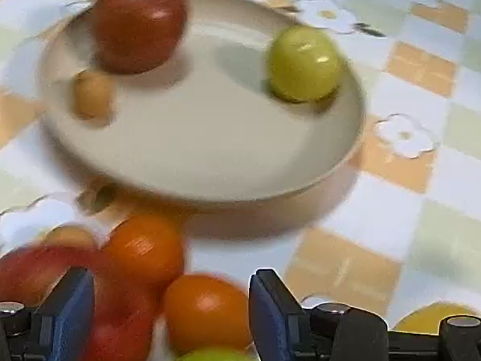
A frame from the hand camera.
> Which direction in the image, down or up, should the green-yellow fruit seen at (303,63) be moved toward the beige plate seen at (196,128)?
Down
> in the image, relative to the green-yellow fruit seen at (303,63), is the beige plate seen at (196,128) left or right?
Left
> width of the green-yellow fruit seen at (303,63) less than 2.9 in?
Yes
